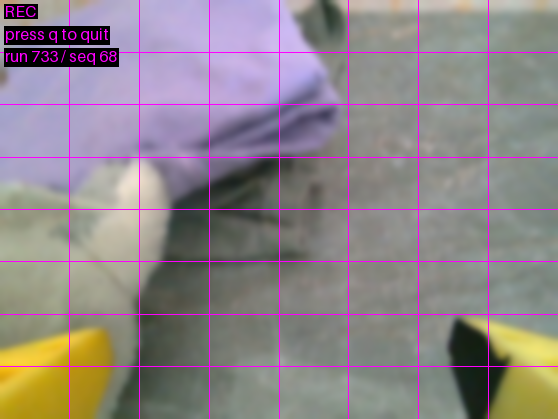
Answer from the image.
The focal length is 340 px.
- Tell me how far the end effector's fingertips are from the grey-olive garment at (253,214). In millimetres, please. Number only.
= 98
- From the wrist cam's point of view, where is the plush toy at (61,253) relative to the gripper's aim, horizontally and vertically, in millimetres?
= left: 70 / up: 12
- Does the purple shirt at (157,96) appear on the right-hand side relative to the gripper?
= no
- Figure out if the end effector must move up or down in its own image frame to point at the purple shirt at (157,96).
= up
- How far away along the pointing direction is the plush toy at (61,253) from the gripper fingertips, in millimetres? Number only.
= 22
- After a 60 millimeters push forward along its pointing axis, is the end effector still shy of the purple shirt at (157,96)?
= yes
